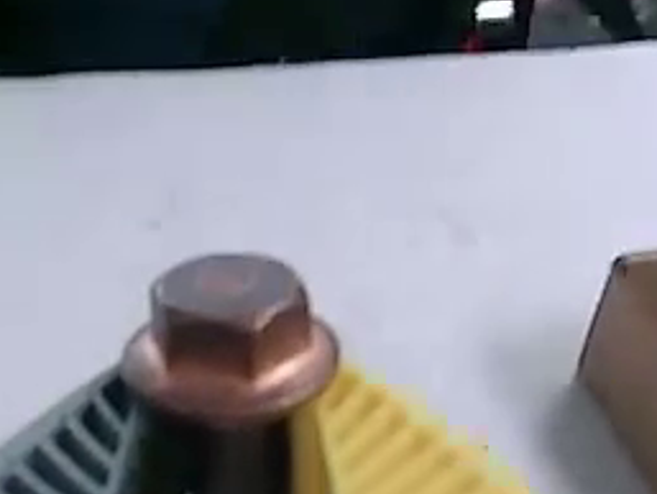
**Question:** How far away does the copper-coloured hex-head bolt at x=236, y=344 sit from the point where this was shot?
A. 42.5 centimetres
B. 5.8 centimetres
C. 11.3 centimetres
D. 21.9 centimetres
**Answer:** C.

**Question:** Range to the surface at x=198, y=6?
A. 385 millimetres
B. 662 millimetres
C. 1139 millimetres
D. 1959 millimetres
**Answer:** B.

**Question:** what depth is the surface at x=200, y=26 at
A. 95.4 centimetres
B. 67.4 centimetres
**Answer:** B.

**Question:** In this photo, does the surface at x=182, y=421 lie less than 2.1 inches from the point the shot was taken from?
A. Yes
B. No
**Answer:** B.

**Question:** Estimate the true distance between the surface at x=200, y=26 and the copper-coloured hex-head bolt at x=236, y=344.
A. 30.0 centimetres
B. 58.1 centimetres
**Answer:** B.

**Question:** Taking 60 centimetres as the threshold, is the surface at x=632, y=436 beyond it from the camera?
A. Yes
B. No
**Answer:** B.

